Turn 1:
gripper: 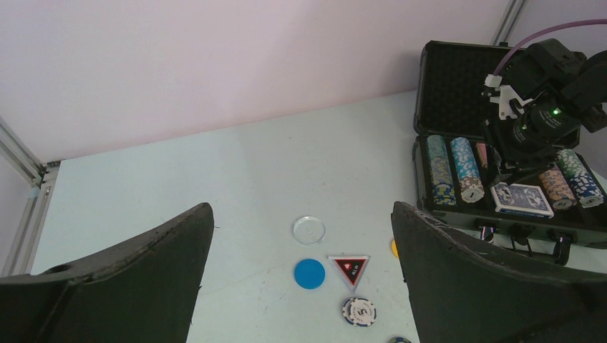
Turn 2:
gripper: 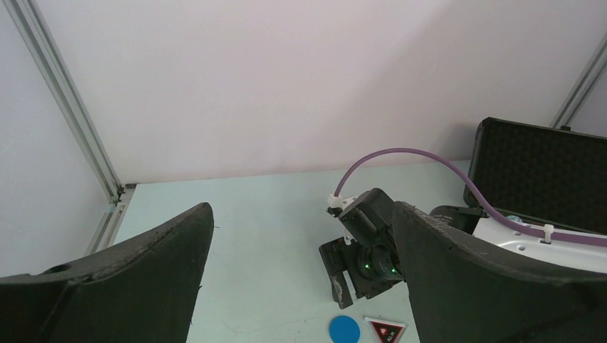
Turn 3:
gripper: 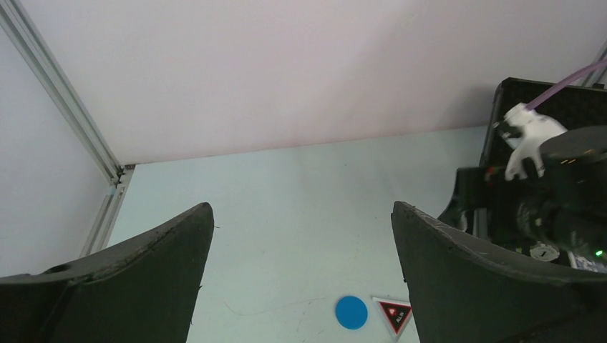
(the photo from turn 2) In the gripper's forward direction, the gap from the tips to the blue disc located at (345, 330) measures 1.5 in.
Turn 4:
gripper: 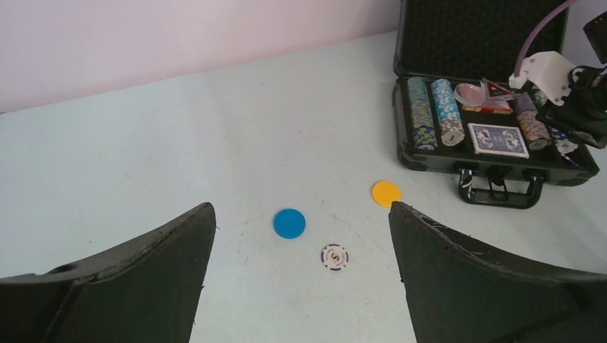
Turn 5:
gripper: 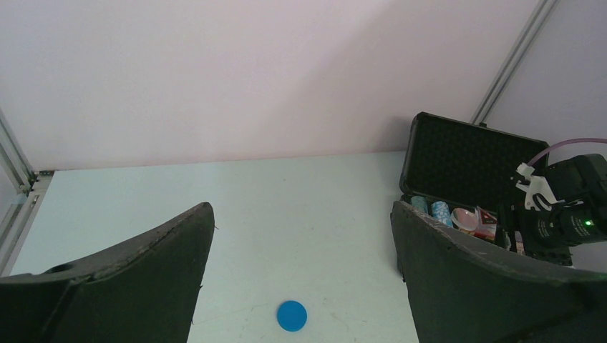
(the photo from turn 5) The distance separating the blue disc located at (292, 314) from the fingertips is 16.7 in.
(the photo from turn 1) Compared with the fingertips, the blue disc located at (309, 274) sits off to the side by 0.3 in to the right.
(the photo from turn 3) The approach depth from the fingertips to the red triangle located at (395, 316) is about 1.9 in.
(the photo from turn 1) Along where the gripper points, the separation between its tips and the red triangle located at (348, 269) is 4.5 in.
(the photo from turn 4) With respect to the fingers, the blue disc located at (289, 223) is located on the left.
